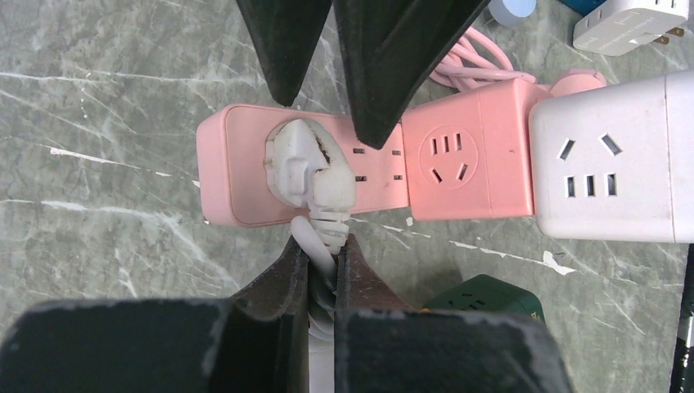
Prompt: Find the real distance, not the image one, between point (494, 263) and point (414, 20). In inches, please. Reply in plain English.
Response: About 9.3 inches.

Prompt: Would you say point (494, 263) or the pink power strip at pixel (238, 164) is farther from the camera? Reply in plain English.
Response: That would be point (494, 263).

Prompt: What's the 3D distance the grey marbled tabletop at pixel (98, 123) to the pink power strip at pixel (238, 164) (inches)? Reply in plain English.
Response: Around 8.7 inches, point to point.

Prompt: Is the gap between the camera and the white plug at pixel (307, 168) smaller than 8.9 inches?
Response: yes

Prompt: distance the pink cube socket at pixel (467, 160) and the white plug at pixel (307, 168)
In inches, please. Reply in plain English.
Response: The distance is about 3.0 inches.

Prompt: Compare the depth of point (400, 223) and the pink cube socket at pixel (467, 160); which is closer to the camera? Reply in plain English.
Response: The pink cube socket at pixel (467, 160) is nearer the lens.

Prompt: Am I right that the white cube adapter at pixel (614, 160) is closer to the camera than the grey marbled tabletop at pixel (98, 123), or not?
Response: yes

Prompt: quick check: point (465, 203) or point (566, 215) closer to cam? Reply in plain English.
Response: Closer: point (566, 215)

